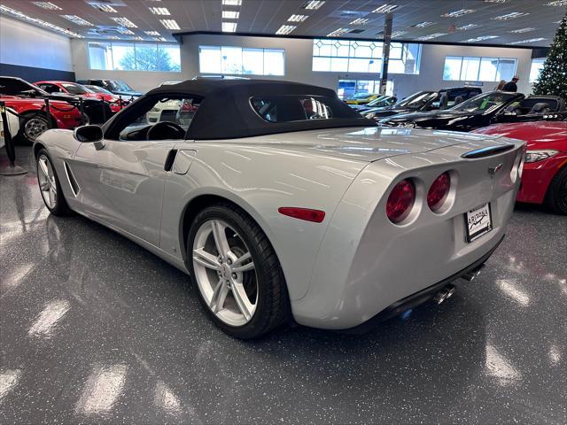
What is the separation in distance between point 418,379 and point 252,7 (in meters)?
18.0

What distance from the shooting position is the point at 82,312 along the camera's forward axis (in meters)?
2.15

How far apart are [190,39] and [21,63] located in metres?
9.76

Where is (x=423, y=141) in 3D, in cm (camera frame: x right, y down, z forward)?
(66, -34, 184)

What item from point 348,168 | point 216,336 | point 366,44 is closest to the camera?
point 348,168

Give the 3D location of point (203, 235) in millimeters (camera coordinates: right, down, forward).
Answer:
(-397, 116, 1938)

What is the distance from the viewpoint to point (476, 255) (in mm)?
1792

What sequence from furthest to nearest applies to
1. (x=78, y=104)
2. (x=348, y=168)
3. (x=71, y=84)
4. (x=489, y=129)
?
(x=71, y=84)
(x=78, y=104)
(x=489, y=129)
(x=348, y=168)

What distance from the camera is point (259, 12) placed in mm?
17969

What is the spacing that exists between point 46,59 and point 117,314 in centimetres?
2754

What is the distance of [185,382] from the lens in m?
1.65

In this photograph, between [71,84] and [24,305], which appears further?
[71,84]

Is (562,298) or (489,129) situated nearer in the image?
(562,298)

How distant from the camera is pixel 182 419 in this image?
147 cm

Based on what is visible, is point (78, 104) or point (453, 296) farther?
point (78, 104)

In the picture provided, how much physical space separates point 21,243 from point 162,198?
70.8 inches

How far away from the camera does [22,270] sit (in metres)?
2.66

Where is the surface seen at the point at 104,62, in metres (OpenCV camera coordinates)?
(-12.56, -10.57, 27.53)

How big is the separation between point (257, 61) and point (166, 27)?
6.83 m

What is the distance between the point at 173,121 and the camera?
294 centimetres

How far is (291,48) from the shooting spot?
26.2 metres

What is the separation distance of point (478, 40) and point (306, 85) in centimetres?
2824

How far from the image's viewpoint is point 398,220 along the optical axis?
1429 millimetres
